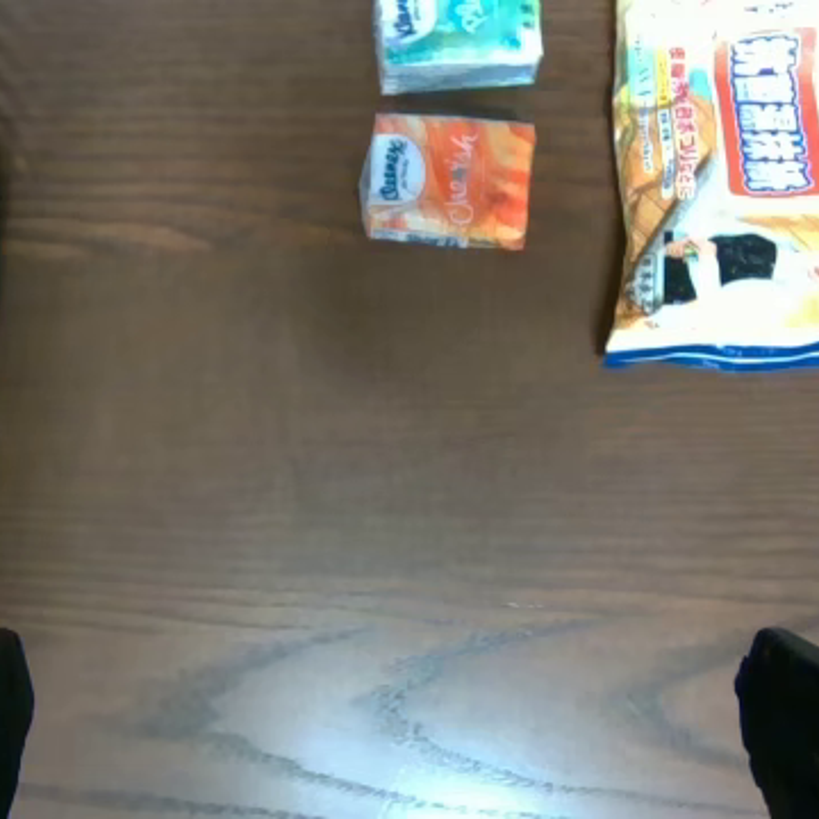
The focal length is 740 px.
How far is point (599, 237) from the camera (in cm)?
34.6
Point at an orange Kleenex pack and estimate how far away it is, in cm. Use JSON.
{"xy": [449, 162], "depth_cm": 32.5}
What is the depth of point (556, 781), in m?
0.320
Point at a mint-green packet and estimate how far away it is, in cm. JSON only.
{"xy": [453, 44], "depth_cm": 32.9}
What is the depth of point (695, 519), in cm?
32.9
